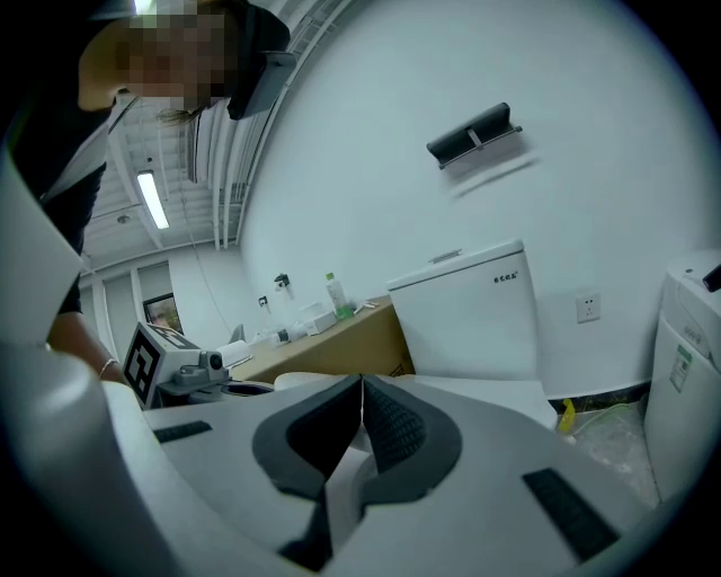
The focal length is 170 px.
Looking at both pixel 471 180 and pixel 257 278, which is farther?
pixel 257 278

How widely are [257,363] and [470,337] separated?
0.504m

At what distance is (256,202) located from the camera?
1.867m

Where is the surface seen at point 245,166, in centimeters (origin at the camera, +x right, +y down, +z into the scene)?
(-147.3, -153.0, 158.6)

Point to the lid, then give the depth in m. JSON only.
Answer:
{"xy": [460, 266], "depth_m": 0.338}

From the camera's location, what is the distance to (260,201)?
1738 mm

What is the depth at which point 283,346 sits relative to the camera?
0.496 meters

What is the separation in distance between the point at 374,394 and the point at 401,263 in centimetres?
67.7

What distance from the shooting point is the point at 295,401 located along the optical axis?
0.065m

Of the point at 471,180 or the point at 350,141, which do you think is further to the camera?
the point at 350,141

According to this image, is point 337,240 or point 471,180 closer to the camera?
point 471,180

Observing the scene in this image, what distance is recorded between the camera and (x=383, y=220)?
0.725m

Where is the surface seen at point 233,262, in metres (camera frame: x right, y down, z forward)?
(-2.737, -0.570, 3.063)

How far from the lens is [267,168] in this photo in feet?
4.783

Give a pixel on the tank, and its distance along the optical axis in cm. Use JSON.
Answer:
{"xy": [466, 316], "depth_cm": 34.8}

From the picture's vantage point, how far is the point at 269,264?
193.0 cm

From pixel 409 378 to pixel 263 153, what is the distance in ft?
8.114

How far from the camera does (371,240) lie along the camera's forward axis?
2.631ft

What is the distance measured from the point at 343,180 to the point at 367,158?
0.639ft
